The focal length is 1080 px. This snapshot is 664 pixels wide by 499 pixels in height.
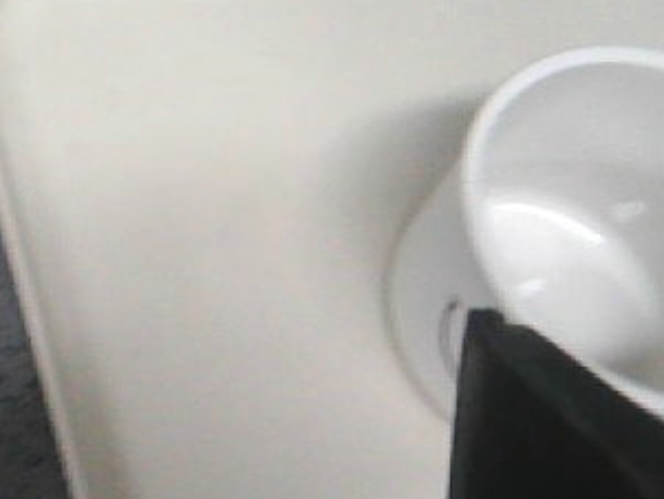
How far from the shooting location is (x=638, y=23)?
15.25 inches

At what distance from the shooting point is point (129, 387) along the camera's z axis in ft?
1.00

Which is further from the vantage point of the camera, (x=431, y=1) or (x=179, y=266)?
(x=431, y=1)

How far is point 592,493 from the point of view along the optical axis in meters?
0.09

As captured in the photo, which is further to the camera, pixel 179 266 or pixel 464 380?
pixel 179 266

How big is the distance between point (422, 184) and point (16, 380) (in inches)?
5.43

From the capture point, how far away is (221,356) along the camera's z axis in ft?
1.03

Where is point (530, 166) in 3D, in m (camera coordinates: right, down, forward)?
(0.059, -0.025, 0.331)

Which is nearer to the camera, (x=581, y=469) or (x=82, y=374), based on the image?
(x=581, y=469)

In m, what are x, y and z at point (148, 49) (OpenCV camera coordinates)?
(-0.058, -0.063, 0.339)

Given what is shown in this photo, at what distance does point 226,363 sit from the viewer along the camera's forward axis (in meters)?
0.31

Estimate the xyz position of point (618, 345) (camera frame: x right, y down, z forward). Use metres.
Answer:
(0.085, 0.028, 0.345)

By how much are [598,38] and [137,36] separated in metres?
0.16

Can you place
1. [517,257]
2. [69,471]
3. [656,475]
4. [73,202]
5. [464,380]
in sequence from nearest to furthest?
[656,475] → [464,380] → [69,471] → [73,202] → [517,257]

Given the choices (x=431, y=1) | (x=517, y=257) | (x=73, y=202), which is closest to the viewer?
(x=73, y=202)

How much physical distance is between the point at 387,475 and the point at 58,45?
0.16 meters

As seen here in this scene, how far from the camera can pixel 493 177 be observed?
1.091 feet

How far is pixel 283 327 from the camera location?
1.052ft

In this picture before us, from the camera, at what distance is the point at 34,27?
331 mm

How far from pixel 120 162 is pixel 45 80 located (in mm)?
36

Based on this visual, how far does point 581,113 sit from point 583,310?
73mm

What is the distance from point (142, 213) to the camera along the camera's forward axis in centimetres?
32.1

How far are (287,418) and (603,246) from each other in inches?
4.57
